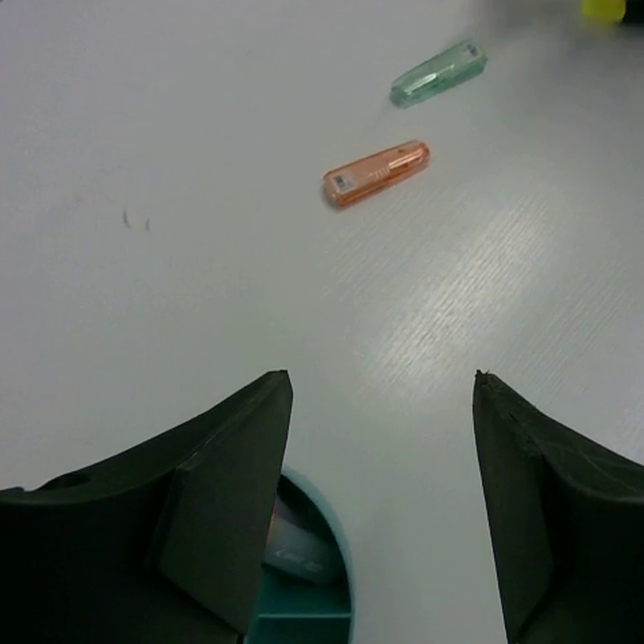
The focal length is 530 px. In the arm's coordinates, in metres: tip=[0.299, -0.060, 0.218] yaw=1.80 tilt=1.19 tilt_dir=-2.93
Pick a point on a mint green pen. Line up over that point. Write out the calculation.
Mint green pen: pixel (457, 64)
Going straight down, the gripper lands at: (380, 448)
Offset right in the picture ≈ 0.062 m
Offset up in the picture ≈ 0.299 m
Picture right, in the arm's axes = (cos(yaw), sin(yaw)) = (cos(1.80), sin(1.80)) = (-0.227, 0.974)
Picture up, in the arm's axes = (-sin(yaw), cos(yaw)) = (-0.974, -0.227)
Move = offset right × picture right + offset up × picture up = 0.062 × (-0.227, 0.974) + 0.299 × (-0.974, -0.227) = (-0.305, -0.007) m
New position = tip + move = (0.299, -0.060) + (-0.305, -0.007) = (-0.006, -0.067) m
Length of the move = √((-0.305)² + (-0.007)²) = 0.305 m
Lined up already (within 0.02 m)? 0.305 ≥ 0.02, so no
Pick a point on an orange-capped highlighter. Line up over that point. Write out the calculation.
Orange-capped highlighter: pixel (355, 181)
Going straight down, the gripper lands at: (380, 448)
Offset right in the picture ≈ -0.018 m
Offset up in the picture ≈ 0.190 m
Picture right, in the arm's axes = (cos(yaw), sin(yaw)) = (cos(1.80), sin(1.80)) = (-0.227, 0.974)
Picture up, in the arm's axes = (-sin(yaw), cos(yaw)) = (-0.974, -0.227)
Move = offset right × picture right + offset up × picture up = -0.018 × (-0.227, 0.974) + 0.190 × (-0.974, -0.227) = (-0.181, -0.061) m
New position = tip + move = (0.299, -0.060) + (-0.181, -0.061) = (0.118, -0.121) m
Length of the move = √((-0.181)² + (-0.061)²) = 0.191 m
Lined up already (within 0.02 m)? 0.191 ≥ 0.02, so no
